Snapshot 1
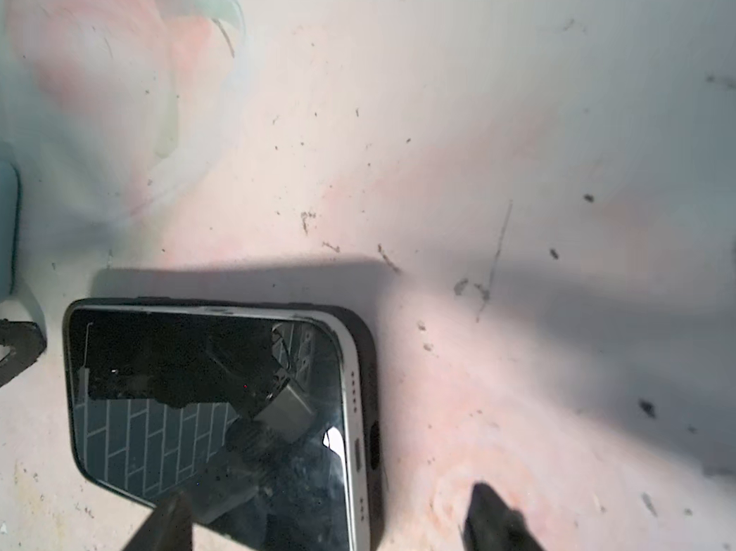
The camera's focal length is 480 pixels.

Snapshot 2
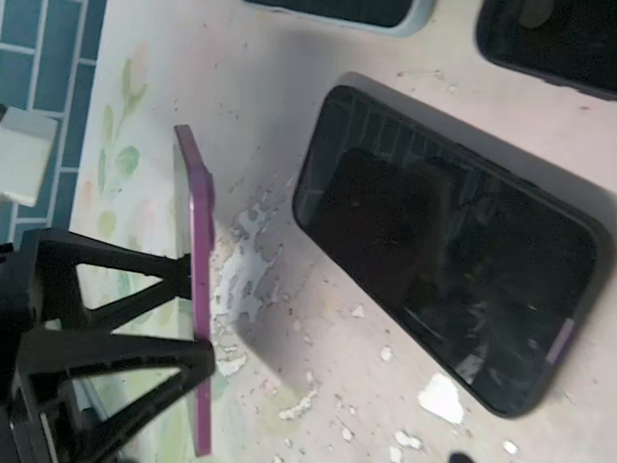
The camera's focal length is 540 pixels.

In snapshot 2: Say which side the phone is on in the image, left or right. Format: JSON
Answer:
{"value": "right"}
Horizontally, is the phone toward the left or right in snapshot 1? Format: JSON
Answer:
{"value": "left"}
